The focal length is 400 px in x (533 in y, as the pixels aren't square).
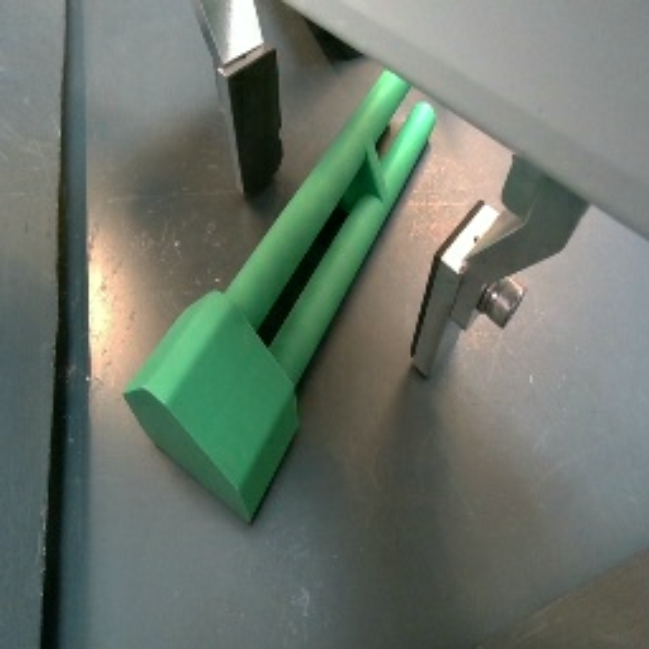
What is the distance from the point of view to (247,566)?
0.105 meters

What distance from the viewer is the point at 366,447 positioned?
119 millimetres

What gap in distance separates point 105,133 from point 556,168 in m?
0.202

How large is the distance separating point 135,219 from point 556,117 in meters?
0.156

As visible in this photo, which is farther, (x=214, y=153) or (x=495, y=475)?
(x=214, y=153)

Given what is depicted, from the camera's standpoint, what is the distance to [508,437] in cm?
11.9

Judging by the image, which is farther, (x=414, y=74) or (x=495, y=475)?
(x=495, y=475)

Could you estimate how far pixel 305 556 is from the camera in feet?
0.347

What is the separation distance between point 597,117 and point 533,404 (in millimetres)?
85

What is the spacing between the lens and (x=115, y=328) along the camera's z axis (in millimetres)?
141

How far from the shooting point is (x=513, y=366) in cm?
12.9

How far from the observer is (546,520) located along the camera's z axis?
10.8cm

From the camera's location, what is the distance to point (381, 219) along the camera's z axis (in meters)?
0.149

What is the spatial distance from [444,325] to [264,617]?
8.0cm

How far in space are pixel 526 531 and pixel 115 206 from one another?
177 mm

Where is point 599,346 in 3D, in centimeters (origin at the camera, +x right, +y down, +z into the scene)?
(9.5, 0.5, 13.1)

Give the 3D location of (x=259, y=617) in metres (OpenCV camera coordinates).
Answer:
(-0.015, 0.056, 0.100)

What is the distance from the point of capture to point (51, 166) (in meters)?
0.163

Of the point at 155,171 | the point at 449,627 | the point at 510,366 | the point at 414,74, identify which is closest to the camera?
the point at 414,74

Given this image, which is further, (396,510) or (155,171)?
(155,171)

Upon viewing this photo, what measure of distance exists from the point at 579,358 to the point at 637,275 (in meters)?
0.041

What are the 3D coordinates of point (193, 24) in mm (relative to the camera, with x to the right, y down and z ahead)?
(-76, -140, 243)

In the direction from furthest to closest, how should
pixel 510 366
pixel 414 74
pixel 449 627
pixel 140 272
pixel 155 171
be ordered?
1. pixel 155 171
2. pixel 140 272
3. pixel 510 366
4. pixel 449 627
5. pixel 414 74
